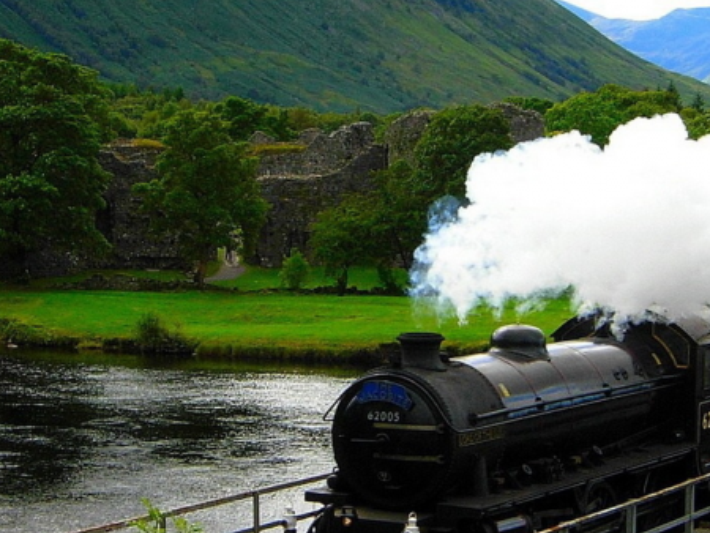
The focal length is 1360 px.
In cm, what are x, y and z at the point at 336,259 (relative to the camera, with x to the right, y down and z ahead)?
(-100, -40, 7748)

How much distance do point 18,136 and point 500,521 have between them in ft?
210

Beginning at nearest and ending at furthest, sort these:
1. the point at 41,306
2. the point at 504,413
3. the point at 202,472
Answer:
the point at 504,413 < the point at 202,472 < the point at 41,306

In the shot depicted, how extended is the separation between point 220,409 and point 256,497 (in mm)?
30340

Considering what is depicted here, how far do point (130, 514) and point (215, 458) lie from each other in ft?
20.6

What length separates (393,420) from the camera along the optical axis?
16.7m

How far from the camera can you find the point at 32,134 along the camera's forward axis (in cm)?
7626

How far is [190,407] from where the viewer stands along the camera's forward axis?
163 ft

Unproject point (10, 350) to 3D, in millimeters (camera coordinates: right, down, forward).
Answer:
(-15854, 3892, 63873)

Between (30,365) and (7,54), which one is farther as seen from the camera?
(7,54)

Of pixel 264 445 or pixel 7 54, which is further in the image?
pixel 7 54

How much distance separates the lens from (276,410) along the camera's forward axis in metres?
49.2

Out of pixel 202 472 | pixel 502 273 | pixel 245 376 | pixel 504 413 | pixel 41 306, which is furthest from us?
pixel 41 306

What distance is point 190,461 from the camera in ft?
134

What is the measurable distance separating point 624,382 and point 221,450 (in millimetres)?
24445

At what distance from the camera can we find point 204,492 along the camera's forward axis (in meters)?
36.4

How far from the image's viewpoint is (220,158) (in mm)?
79048

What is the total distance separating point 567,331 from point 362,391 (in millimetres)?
5428

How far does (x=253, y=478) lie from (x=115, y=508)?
4.20 meters

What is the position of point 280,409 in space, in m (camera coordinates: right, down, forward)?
(-2.68, 5.15, 49.47)

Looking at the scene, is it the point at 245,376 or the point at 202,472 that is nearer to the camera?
the point at 202,472

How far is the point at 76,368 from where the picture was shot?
59.0 meters

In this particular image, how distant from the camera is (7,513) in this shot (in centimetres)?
3459
